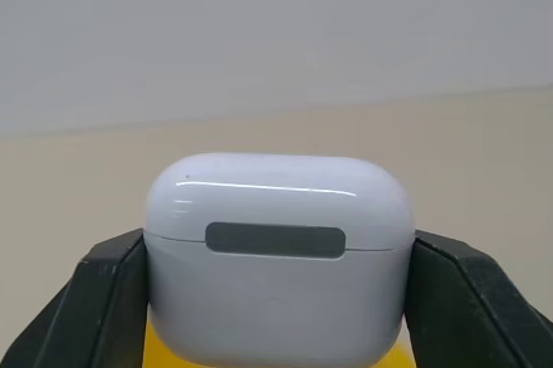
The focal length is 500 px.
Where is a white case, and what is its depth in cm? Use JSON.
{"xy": [280, 254], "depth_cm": 8.7}
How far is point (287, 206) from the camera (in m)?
0.084
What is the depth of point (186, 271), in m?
0.089
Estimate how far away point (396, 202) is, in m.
0.085
